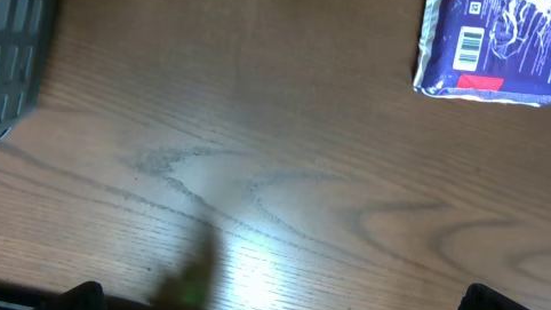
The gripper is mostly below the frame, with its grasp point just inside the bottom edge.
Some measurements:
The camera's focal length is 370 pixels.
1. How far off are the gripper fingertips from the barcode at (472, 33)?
Around 28.8 centimeters to the barcode at (472, 33).
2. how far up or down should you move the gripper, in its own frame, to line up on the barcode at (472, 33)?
Move 4.2 centimeters up.
